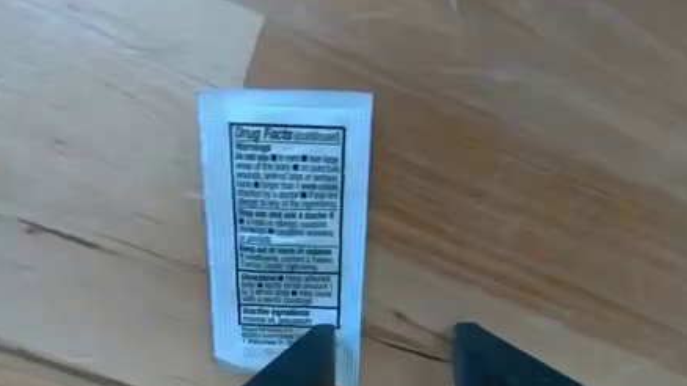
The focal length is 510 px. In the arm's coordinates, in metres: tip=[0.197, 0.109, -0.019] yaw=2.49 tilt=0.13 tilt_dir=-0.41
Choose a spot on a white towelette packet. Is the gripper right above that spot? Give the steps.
White towelette packet: at (286, 138)
Going straight down, the gripper lands at: (403, 343)
Error right in the picture ≈ -0.022 m
Error up in the picture ≈ 0.044 m
Picture right, in the arm's axes = (cos(yaw), sin(yaw)) = (cos(2.49), sin(2.49)) = (-0.795, 0.606)
Picture up, in the arm's axes = (-sin(yaw), cos(yaw)) = (-0.606, -0.795)
Move = error right × picture right + error up × picture up = -0.022 × (-0.795, 0.606) + 0.044 × (-0.606, -0.795) = (-0.009, -0.048) m
New position = tip + move = (0.197, 0.109) + (-0.009, -0.048) = (0.188, 0.061) m
Distance to move = √((-0.009)² + (-0.048)²) = 0.049 m
Lined up (within 0.02 m)? 0.049 ≥ 0.02, so no
